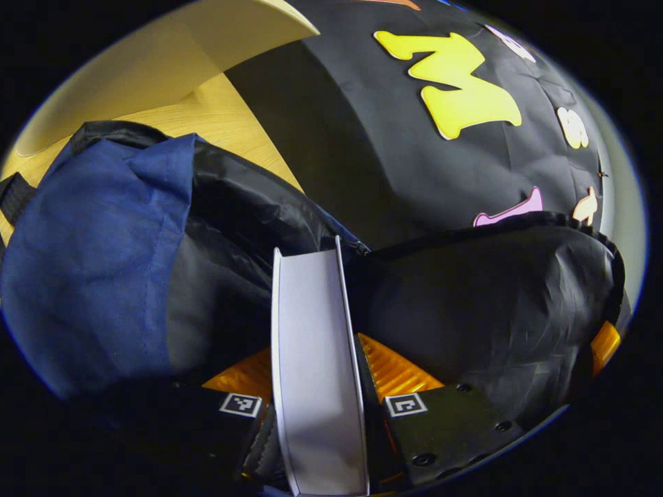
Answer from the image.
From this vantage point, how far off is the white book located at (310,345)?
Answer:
9.6 cm.
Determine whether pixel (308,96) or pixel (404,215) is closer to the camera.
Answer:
Pixel (308,96).
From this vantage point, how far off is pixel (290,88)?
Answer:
30.2 cm.
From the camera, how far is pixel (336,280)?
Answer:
11.8 cm.
